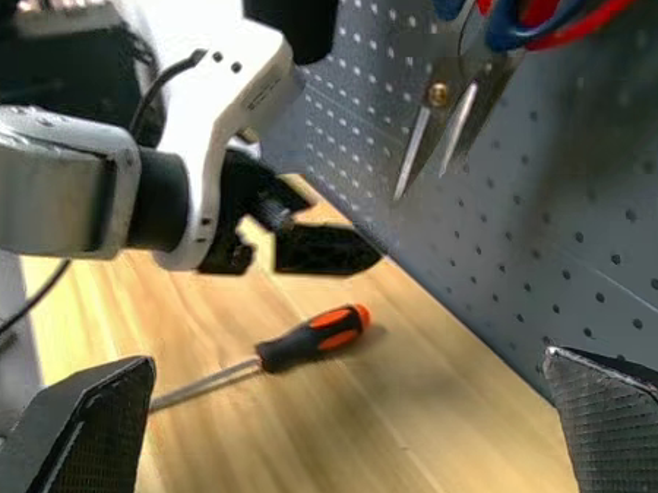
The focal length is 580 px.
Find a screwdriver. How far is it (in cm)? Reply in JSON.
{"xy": [339, 326], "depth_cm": 40.2}
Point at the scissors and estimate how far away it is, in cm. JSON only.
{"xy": [467, 85], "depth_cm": 26.6}
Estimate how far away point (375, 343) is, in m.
0.42
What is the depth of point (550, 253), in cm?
33.6
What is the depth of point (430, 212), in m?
0.43
